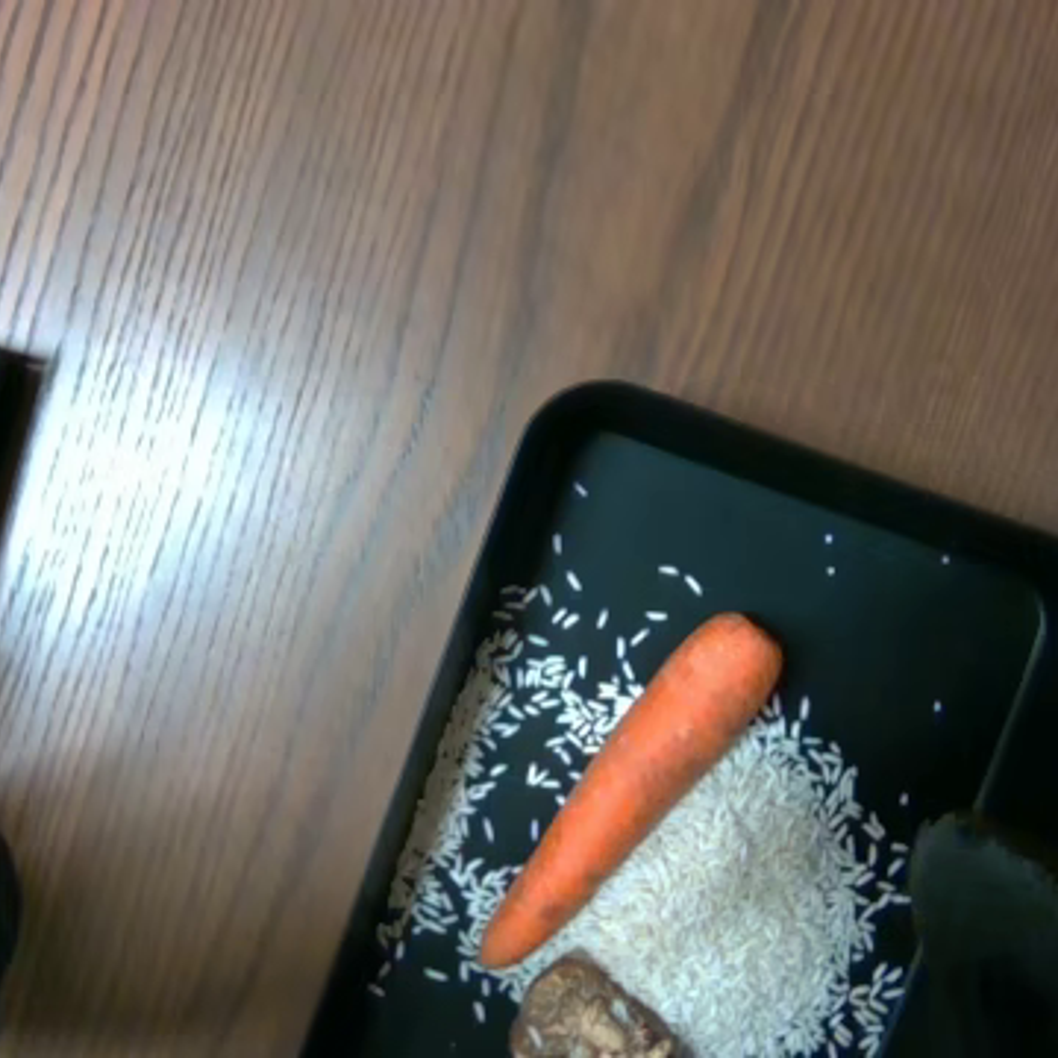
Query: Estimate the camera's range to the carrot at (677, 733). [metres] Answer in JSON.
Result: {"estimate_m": 0.280}
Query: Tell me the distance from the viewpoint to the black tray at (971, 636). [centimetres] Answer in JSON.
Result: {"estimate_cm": 29.8}
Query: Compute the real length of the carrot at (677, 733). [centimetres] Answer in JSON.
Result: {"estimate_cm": 13.5}
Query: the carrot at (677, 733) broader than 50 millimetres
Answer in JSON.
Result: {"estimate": false}
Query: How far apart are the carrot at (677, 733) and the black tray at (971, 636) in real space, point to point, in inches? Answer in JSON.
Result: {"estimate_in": 4.0}
